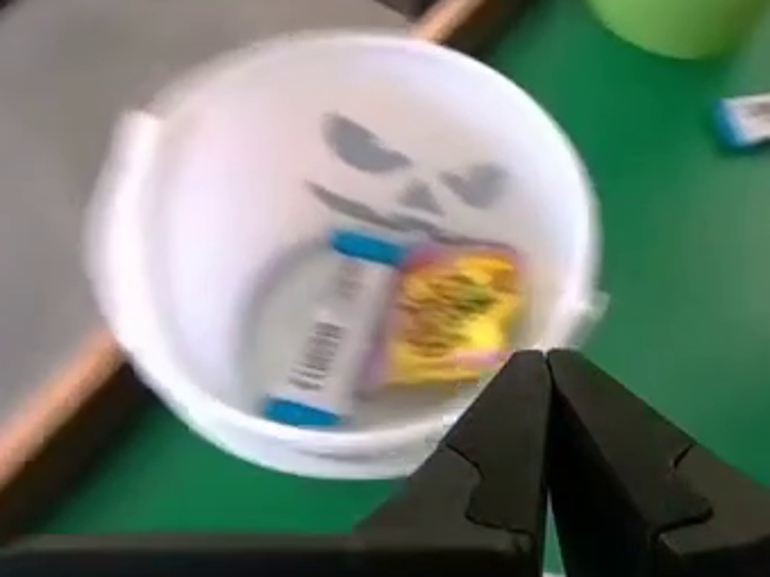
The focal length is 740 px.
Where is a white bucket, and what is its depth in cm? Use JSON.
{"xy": [350, 130], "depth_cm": 28.5}
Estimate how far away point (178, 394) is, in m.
0.20
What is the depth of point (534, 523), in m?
0.06
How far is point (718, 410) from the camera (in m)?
0.32
